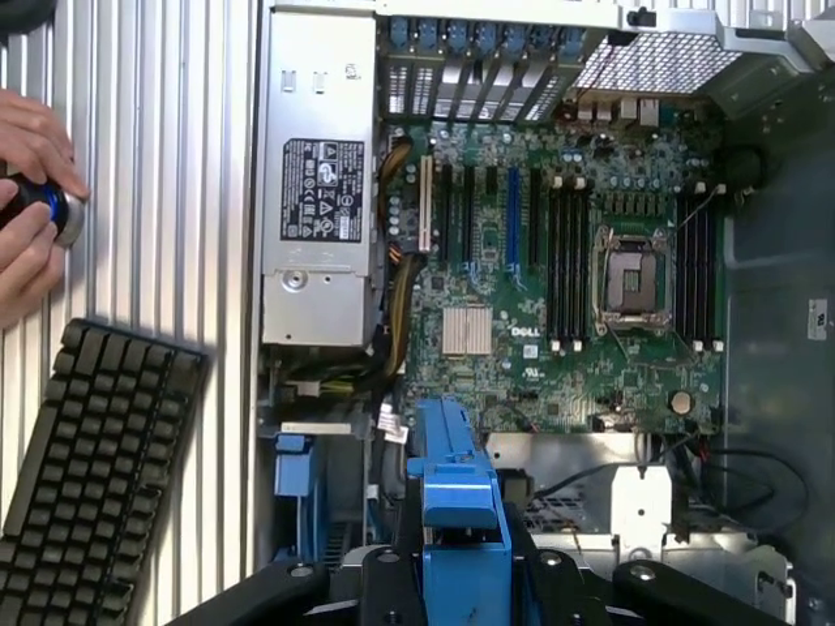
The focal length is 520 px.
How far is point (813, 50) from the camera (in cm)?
34.9
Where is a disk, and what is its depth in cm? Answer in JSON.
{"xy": [457, 488], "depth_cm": 11.2}
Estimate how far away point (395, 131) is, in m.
0.473
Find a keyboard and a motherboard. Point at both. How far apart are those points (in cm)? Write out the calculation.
Keyboard: pixel (93, 470), depth ≈ 44.4 cm
Motherboard: pixel (574, 260), depth ≈ 48.0 cm
Offset in the image plane ≈ 46.9 cm
Depth offset = 48.0 − 44.4 = 3.6 cm
Distance = √(offset in the image plane² + depth offset²) = √(46.9² + 3.6²) = 47.0 cm
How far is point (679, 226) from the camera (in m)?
0.487
